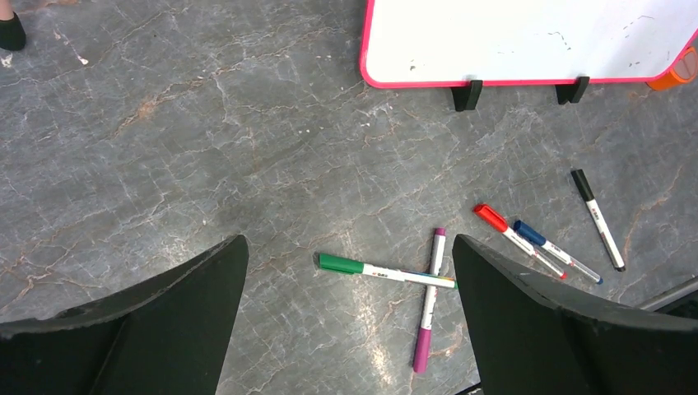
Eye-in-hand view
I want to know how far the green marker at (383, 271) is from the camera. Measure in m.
0.329
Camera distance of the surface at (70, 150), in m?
0.273
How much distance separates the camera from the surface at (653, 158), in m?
0.480
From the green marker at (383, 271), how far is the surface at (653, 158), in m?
0.427
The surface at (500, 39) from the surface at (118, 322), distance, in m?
0.376
